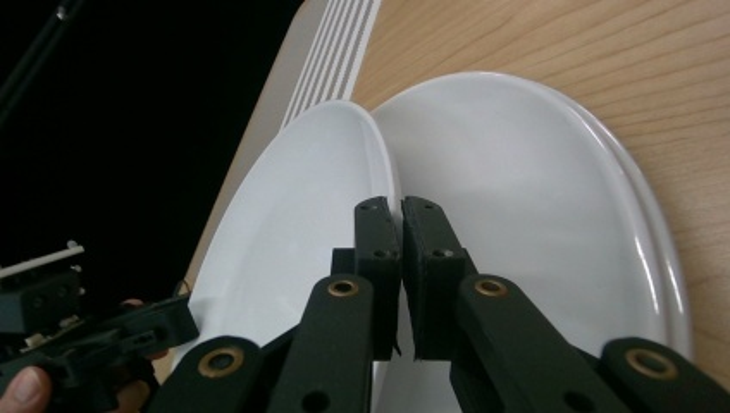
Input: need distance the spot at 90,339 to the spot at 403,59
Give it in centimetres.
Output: About 26.3 centimetres, straight-line.
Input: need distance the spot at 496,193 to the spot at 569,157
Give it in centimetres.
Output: About 3.0 centimetres, straight-line.
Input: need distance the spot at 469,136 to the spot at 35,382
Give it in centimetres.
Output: About 25.9 centimetres, straight-line.
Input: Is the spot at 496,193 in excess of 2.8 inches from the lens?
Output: yes
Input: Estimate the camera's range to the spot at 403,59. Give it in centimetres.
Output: Looks like 24.6 centimetres.
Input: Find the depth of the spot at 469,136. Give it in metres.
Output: Close to 0.145 metres.
